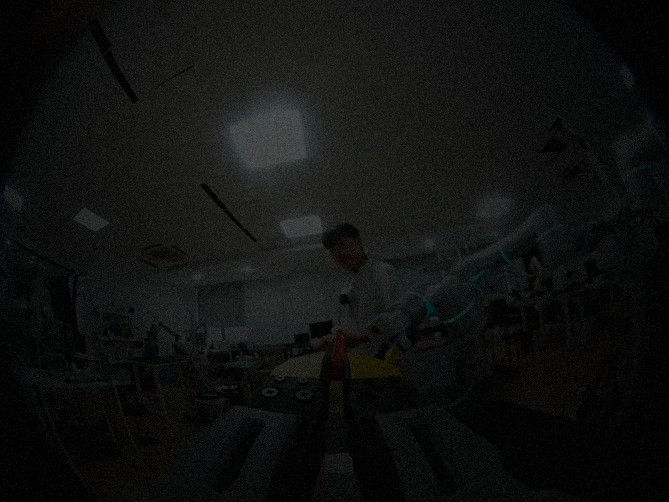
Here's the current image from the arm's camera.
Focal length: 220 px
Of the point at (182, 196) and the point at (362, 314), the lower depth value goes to the point at (362, 314).
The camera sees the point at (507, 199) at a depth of three hundred thirty-one centimetres.
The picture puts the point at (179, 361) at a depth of two hundred sixteen centimetres.
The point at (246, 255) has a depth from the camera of four hundred centimetres.
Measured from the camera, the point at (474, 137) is one hundred eighty-five centimetres away.
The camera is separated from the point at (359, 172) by two hundred thirty-eight centimetres.
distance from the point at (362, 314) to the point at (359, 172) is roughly one hundred eighty-five centimetres
